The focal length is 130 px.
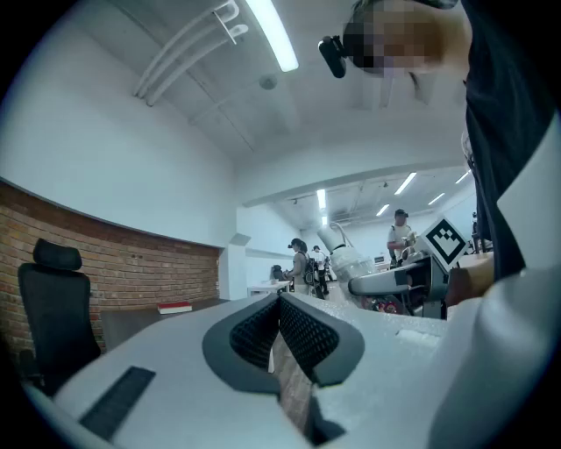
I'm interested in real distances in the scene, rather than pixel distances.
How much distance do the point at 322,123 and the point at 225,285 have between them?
3.021 m

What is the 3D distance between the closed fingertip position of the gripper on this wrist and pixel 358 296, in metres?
0.135

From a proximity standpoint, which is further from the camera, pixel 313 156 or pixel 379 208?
pixel 379 208

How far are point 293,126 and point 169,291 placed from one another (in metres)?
2.924

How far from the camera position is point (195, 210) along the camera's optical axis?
147.5 centimetres

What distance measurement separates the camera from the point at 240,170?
2283 mm

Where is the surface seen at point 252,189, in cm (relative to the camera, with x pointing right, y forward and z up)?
(-44.4, 207.7, 57.7)

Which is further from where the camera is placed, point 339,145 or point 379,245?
point 379,245

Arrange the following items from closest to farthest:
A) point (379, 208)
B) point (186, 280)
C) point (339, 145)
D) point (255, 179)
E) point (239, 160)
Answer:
point (186, 280) → point (339, 145) → point (255, 179) → point (239, 160) → point (379, 208)

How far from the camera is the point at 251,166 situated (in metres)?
2.210

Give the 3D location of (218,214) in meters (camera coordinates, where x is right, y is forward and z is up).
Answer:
(-0.895, 1.848, 0.163)

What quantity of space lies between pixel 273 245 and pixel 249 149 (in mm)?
2329

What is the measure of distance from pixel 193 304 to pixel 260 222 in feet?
7.239

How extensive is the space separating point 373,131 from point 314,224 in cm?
448.9

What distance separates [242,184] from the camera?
2178 mm

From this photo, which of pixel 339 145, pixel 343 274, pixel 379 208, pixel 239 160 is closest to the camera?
pixel 343 274

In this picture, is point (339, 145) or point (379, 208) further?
point (379, 208)

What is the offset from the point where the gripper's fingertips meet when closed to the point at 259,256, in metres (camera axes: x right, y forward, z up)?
(-0.471, 2.956, -0.684)

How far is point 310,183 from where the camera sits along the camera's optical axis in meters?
1.741

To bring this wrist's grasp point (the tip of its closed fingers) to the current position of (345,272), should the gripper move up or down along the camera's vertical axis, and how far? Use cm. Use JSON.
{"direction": "down", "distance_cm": 2.2}

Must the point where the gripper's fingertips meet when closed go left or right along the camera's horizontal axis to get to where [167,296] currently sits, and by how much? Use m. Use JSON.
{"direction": "left", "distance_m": 1.166}

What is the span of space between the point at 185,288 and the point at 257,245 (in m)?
1.594

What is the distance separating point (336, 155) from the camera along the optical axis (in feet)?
5.522

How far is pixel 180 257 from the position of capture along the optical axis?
4.247ft

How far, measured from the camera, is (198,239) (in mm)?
1446

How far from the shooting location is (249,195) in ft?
6.773

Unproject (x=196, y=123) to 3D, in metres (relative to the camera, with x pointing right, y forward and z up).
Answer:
(-1.238, 1.499, 1.535)
